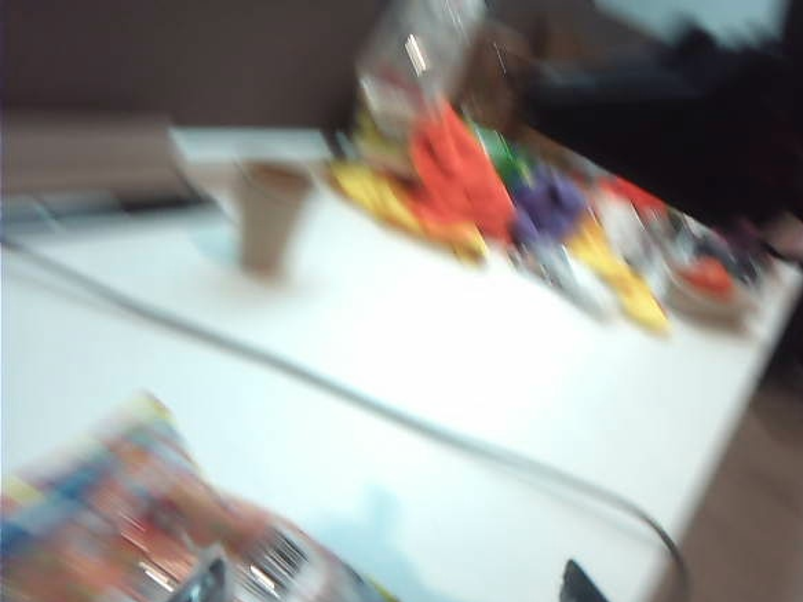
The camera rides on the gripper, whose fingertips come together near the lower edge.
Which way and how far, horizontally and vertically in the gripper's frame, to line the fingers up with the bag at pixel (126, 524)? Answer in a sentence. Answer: Aligning the claw with the bag at pixel (126, 524) in the gripper frame takes 0.124 m to the left and 0.111 m down.
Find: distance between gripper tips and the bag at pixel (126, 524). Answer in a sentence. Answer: The fingertips are 0.204 m from the bag at pixel (126, 524).
